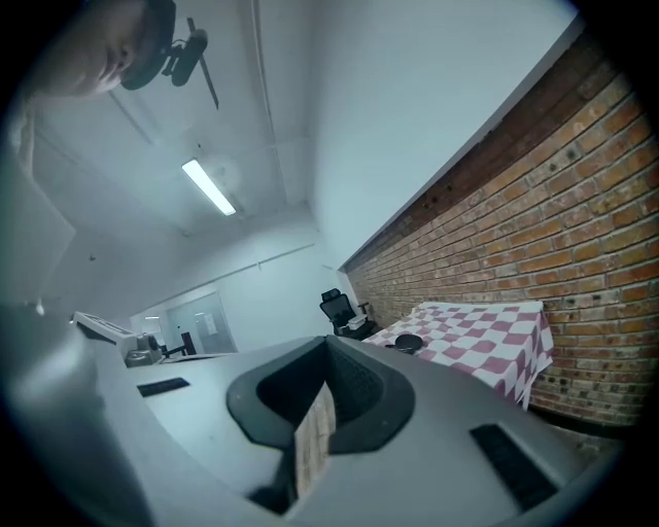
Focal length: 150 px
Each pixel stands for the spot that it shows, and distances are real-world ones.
The distance separating the spot at 287,302 and the spot at 274,255 is roughly 96 cm.
Depth comparison of the spot at 274,255 and the spot at 375,311: the farther is the spot at 274,255.
From the viewpoint of this photo, the spot at 264,256 is 300 cm away.
From the spot at 375,311 to the spot at 258,308 it is 215 cm.
Along the viewing axis, the spot at 283,186 lies beyond the spot at 299,146 by 74 cm.
The camera sees the spot at 258,308 at a depth of 281 cm.
